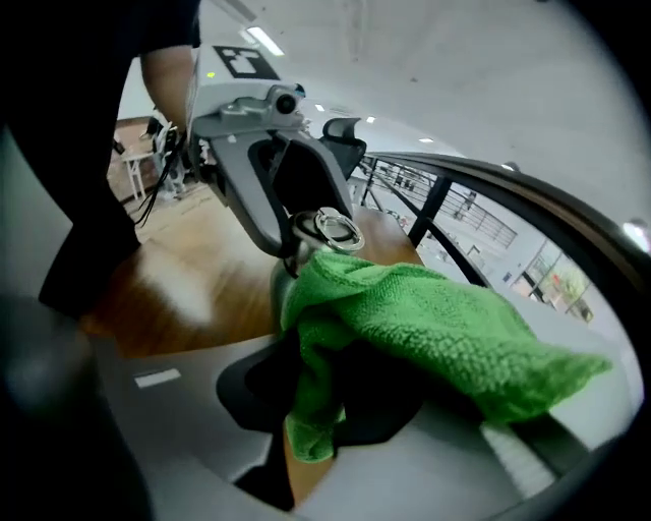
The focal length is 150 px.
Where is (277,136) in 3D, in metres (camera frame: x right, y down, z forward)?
(-0.042, -0.104, 0.113)

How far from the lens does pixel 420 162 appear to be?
1.771 feet

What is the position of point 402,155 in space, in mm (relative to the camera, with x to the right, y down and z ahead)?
(463, -592, 764)

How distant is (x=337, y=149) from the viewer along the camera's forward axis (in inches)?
36.67

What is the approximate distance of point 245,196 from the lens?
8.1cm

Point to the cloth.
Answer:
(426, 327)

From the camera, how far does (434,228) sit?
451 millimetres

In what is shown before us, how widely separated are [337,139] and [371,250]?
3.211 feet

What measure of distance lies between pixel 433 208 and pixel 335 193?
55.3 centimetres

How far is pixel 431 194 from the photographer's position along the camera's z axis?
19.31 inches

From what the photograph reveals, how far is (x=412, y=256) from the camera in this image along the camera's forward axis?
0.366 m

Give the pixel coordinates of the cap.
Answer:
(335, 230)

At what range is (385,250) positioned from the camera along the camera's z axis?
14.31 inches

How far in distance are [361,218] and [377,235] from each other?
109 millimetres

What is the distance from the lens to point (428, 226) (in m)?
0.493
